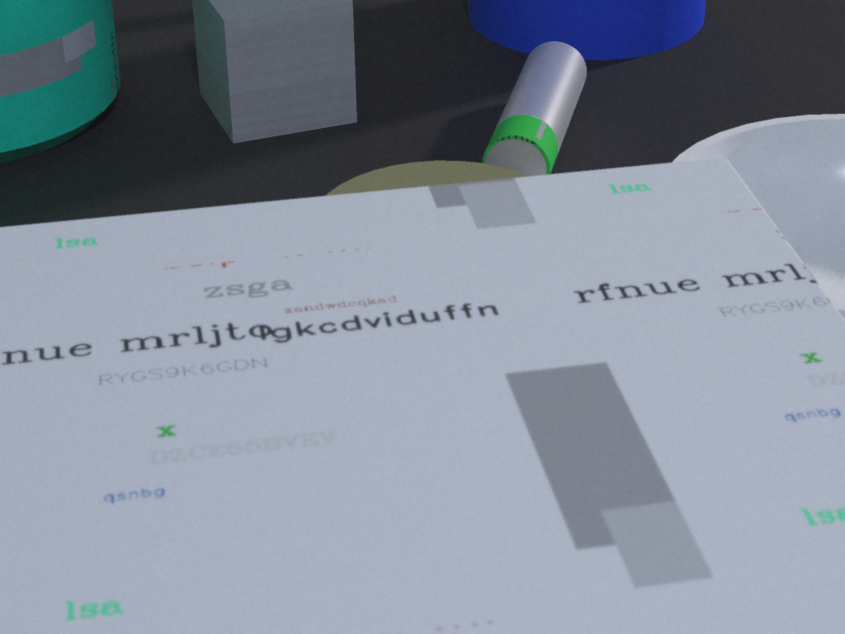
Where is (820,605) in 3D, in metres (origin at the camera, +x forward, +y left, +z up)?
(0.256, -0.055, -0.040)

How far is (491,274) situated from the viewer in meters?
0.335

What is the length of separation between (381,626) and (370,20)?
375 mm

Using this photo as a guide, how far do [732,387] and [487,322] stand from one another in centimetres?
4.5

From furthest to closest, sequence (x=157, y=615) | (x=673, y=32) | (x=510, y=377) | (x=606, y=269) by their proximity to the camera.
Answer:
(x=673, y=32) > (x=606, y=269) > (x=510, y=377) > (x=157, y=615)

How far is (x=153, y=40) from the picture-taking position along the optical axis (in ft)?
1.931

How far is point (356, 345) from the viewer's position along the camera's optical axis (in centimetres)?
31.5

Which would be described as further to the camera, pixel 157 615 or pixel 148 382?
pixel 148 382

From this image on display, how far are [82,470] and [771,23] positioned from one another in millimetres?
369

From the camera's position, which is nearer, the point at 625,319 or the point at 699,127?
the point at 625,319

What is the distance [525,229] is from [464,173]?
0.115m

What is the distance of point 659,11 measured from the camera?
0.568 m

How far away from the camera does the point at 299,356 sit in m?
0.313

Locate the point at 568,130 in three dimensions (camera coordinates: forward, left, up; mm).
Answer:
(528, -42, 53)

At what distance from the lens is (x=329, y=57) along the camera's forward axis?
0.521 meters

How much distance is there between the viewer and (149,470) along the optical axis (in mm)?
285

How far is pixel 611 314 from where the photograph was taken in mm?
323
